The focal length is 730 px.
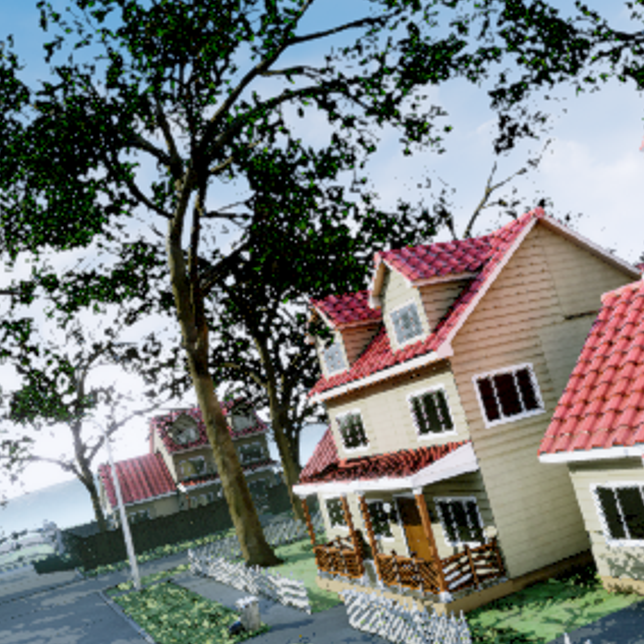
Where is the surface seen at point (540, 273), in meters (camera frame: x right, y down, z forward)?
(6.06, -1.31, 20.89)

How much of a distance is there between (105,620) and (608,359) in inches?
873

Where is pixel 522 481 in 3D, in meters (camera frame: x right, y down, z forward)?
(5.11, 4.18, 19.00)

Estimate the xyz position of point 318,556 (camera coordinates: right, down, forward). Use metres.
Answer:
(-0.19, 8.00, 24.33)

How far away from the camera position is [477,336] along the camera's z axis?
19491 mm

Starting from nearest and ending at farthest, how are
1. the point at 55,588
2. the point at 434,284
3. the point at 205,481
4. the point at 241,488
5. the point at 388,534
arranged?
the point at 434,284 < the point at 388,534 < the point at 241,488 < the point at 55,588 < the point at 205,481

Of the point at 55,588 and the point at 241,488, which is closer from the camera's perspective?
the point at 241,488

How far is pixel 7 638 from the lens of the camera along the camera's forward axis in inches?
1163

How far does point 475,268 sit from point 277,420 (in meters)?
22.9

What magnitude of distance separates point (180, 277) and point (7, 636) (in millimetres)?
17377

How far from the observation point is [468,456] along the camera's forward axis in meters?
18.5

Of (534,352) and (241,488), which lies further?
(241,488)

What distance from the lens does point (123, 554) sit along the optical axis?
48650mm

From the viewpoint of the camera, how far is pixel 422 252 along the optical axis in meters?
20.8

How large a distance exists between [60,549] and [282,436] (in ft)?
120

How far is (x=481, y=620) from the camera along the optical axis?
1669 centimetres

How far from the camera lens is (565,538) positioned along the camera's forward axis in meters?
19.1

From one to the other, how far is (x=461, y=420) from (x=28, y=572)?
49628 millimetres

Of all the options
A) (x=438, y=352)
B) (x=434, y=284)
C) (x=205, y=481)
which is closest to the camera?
(x=438, y=352)

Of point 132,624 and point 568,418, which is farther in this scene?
point 132,624

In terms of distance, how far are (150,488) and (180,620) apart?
32.9m

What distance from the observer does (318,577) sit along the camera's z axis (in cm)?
2411

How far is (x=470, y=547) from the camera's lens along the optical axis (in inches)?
766
